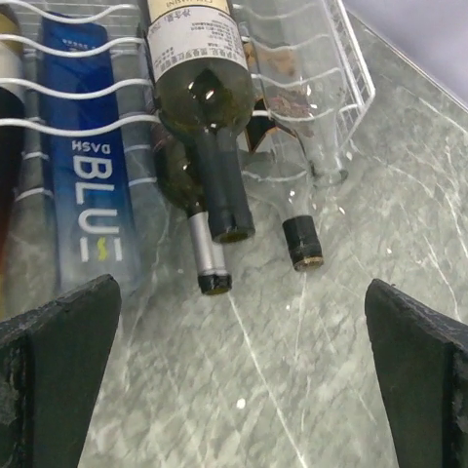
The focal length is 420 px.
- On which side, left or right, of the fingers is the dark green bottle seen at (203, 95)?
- left
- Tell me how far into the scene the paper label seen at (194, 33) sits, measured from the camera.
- about 28.3 centimetres
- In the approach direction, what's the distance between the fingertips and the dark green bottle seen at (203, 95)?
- about 17.5 centimetres
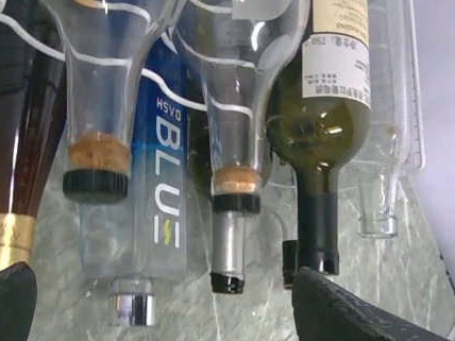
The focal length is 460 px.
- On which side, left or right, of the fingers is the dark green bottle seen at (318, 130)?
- right
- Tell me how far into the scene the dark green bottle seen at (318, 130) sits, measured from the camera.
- about 30.8 centimetres
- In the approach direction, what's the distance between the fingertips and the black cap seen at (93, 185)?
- about 5.4 centimetres
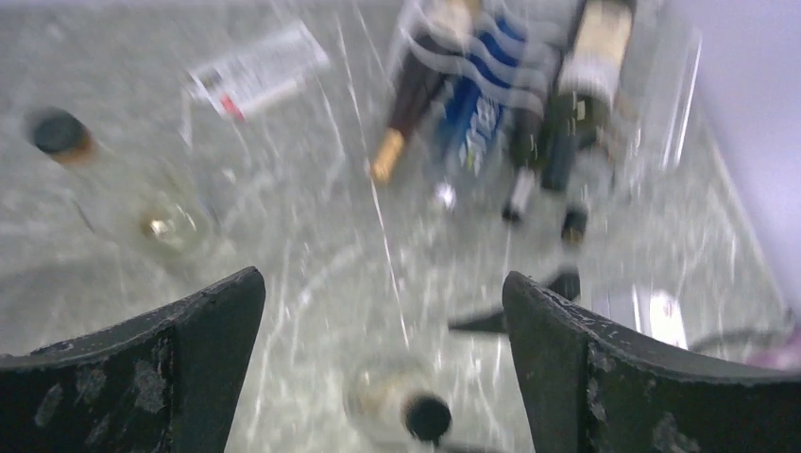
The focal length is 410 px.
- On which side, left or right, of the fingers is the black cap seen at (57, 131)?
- left
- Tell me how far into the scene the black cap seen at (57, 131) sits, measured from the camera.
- about 24.9 centimetres
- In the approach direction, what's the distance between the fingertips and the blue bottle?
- about 34.5 centimetres
